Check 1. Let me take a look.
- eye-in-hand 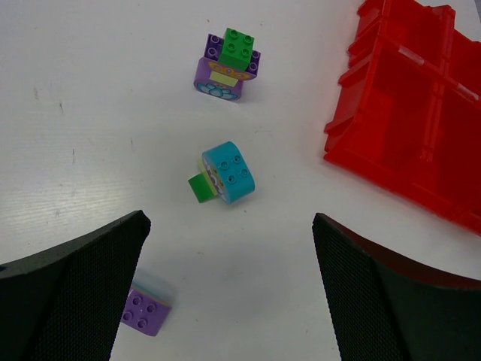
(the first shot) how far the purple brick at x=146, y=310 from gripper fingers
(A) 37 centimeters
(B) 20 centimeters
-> B
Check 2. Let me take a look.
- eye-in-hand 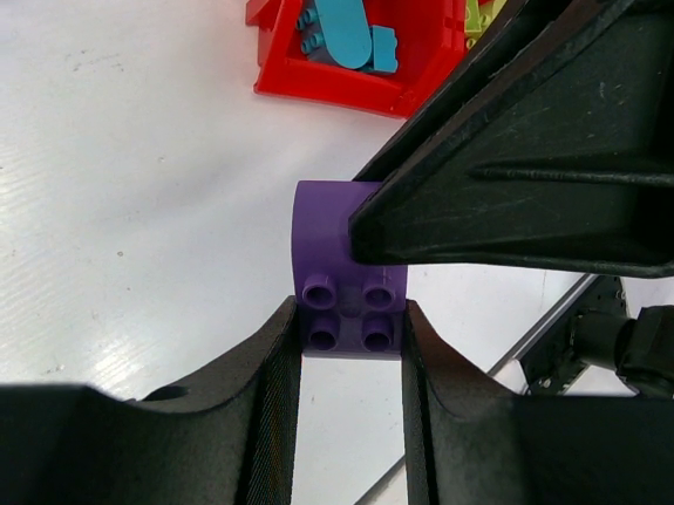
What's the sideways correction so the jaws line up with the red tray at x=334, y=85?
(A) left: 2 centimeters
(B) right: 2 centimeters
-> A
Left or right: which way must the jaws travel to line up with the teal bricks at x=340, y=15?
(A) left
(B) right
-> A
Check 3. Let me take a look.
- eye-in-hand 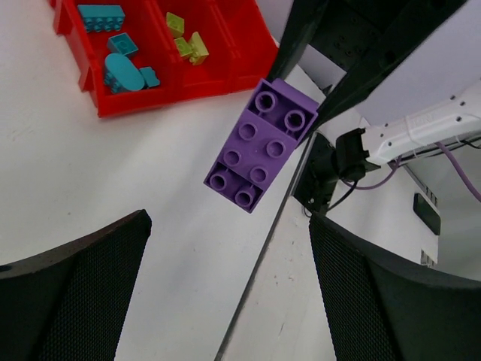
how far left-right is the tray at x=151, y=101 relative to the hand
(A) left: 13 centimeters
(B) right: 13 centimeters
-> A
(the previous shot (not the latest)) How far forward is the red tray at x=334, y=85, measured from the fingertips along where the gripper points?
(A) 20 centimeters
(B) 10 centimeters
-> A
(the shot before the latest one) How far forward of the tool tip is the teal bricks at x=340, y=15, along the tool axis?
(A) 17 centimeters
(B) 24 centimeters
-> B
